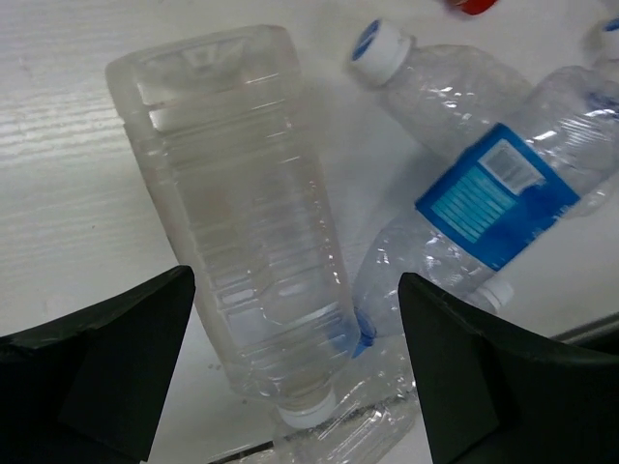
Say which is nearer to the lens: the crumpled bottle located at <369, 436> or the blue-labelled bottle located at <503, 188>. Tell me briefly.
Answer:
The nearer one is the blue-labelled bottle.
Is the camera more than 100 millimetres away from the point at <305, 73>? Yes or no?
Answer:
Yes
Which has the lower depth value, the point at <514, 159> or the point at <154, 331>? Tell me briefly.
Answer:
That would be the point at <154, 331>.
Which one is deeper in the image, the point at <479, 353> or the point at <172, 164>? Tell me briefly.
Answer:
The point at <172, 164> is deeper.
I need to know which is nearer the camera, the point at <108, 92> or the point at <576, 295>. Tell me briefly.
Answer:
The point at <108, 92>, it seems.
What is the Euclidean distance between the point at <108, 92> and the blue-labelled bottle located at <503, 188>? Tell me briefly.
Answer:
Estimated: 220 millimetres.
